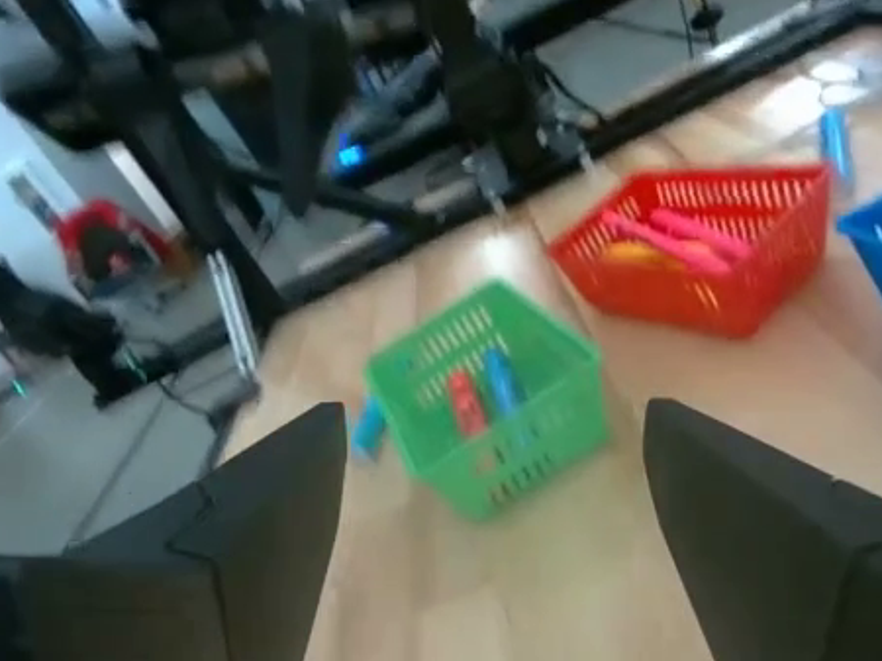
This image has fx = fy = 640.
nearer the camera? the blue marker at pixel (369,428) or the green basket at pixel (487,469)
Reply in plain English.
In this photo, of the blue marker at pixel (369,428) and the green basket at pixel (487,469), the one closer to the camera is the green basket.
The red basket at pixel (755,203) width? Reply in plain English.
The estimated width of the red basket at pixel (755,203) is 160 mm.
So how far away from us is the red basket at pixel (755,203) in this picture? Reply in plain English.
The red basket at pixel (755,203) sits 409 mm from the camera.
